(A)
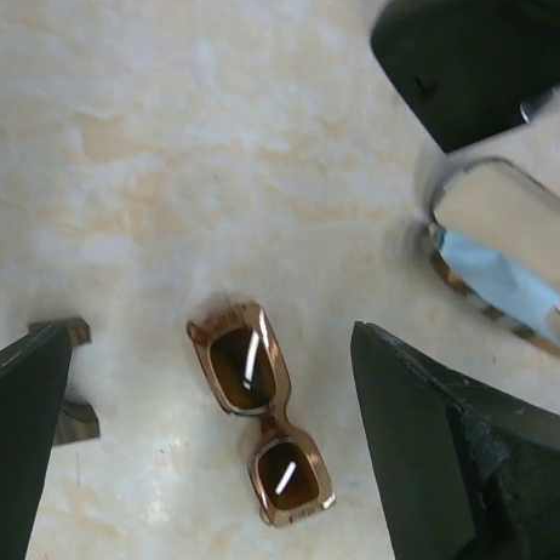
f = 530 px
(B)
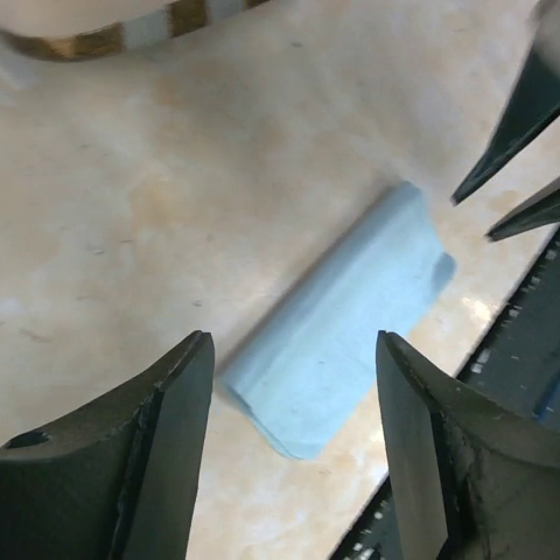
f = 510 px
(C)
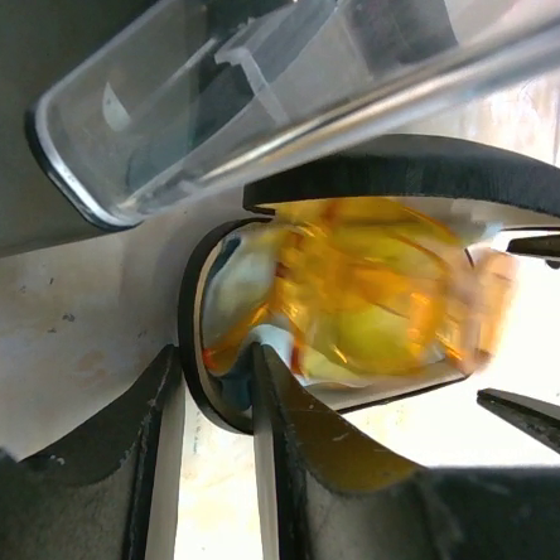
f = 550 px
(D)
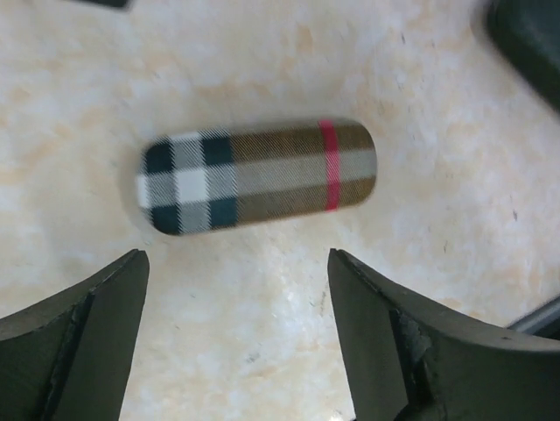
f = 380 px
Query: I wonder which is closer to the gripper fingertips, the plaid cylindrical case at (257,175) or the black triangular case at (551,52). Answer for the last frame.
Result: plaid cylindrical case
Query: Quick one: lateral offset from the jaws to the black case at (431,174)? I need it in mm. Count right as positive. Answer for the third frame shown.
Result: +47
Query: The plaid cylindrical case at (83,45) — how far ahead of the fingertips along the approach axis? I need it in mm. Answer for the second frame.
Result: 71
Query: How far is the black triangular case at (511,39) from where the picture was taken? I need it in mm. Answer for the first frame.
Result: 284
